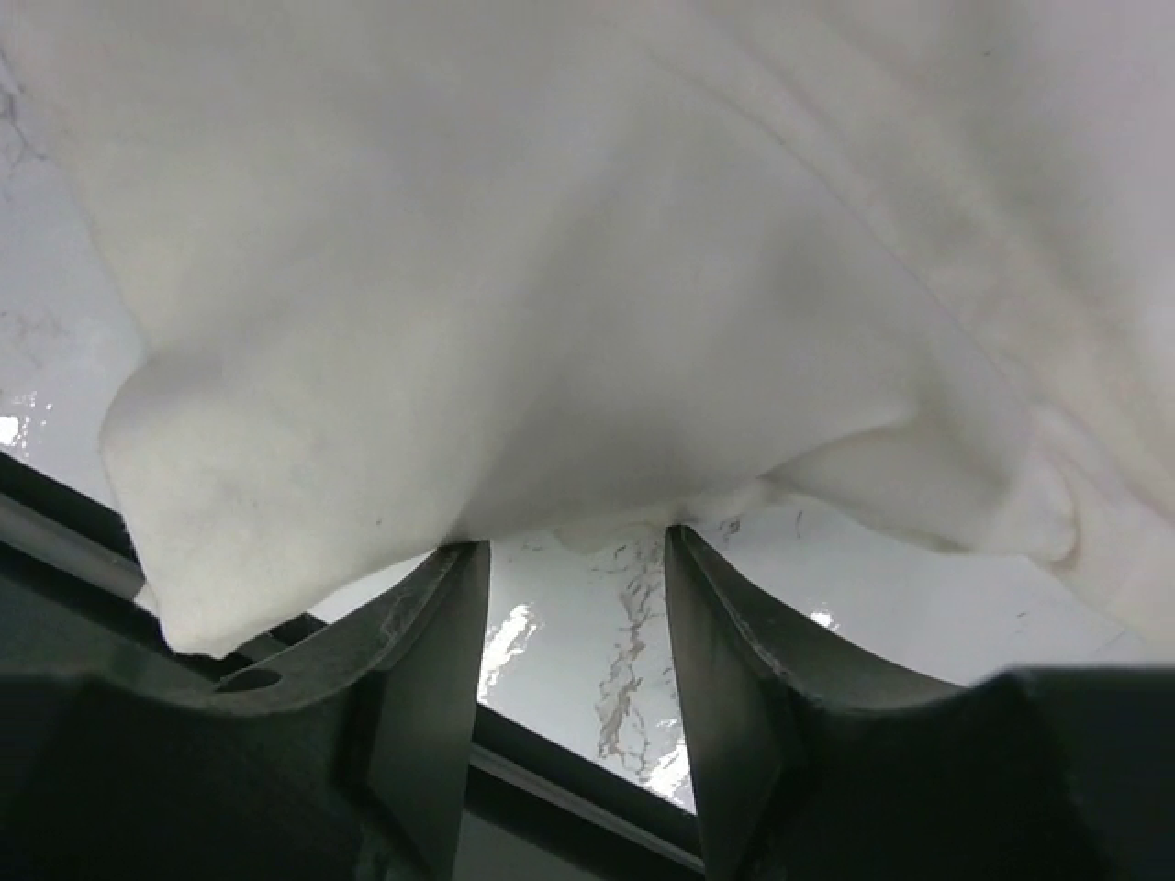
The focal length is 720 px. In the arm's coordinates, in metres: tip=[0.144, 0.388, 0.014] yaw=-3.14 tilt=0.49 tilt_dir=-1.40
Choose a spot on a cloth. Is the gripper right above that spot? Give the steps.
Cloth: at (470, 270)
Where the gripper would land: (575, 537)
Gap right in the picture ≈ -0.018 m
Gap up in the picture ≈ 0.055 m
Picture right, in the arm's axes = (cos(yaw), sin(yaw)) = (cos(-3.14), sin(-3.14)) = (-1.000, -0.002)
Picture up, in the arm's axes = (-sin(yaw), cos(yaw)) = (0.002, -1.000)
Move = gap right × picture right + gap up × picture up = -0.018 × (-1.000, -0.002) + 0.055 × (0.002, -1.000) = (0.018, -0.055) m
Goal = tip + move = (0.144, 0.388) + (0.018, -0.055) = (0.162, 0.333) m
Length of the move = √(0.018² + (-0.055)²) = 0.058 m
Lined up (within 0.02 m)? 0.058 ≥ 0.02, so no
